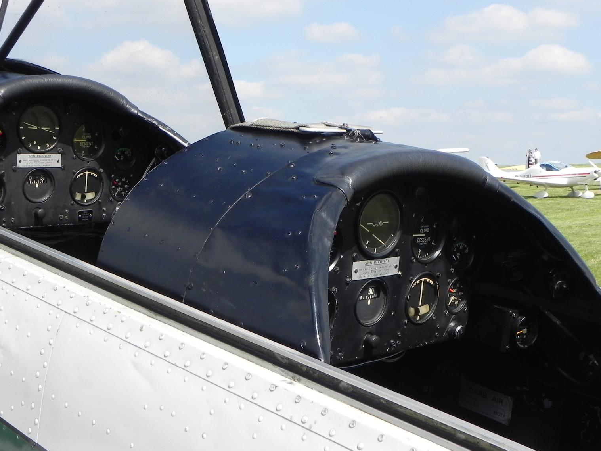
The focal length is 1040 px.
nearer to lens (the black instrument panel near <56, 162> / the round gauge dial near <379, 224>) - the round gauge dial
the rear instrument panel near <397, 273> depth value - 1.45 m
